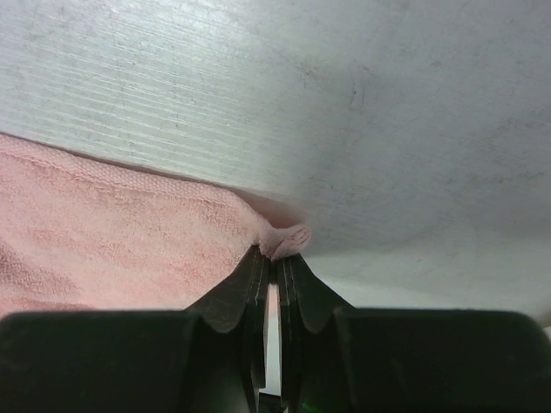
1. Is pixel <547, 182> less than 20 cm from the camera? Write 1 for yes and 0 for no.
1
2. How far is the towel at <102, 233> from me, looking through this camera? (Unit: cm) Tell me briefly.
Around 14.0 cm.
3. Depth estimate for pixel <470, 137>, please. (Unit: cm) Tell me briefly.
It's about 9.2 cm away.
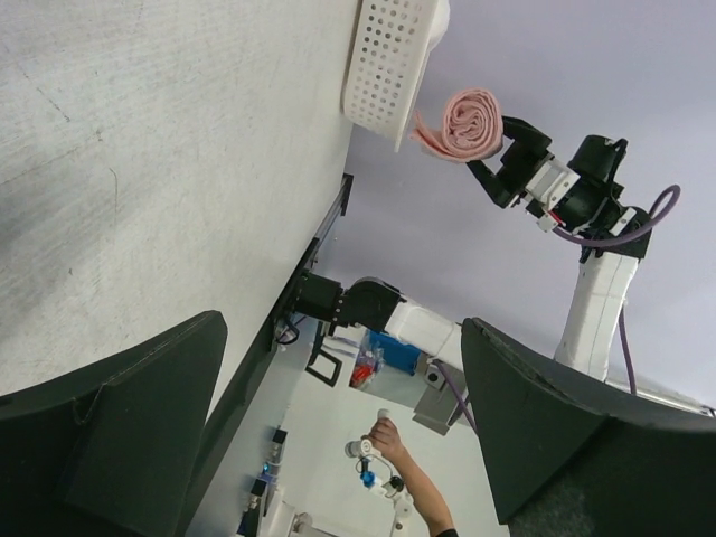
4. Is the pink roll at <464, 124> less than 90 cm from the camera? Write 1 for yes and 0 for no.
1
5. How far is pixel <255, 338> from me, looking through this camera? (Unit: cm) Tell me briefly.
Around 51.2 cm.
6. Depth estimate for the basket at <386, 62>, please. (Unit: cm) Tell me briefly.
It's about 50.1 cm away.
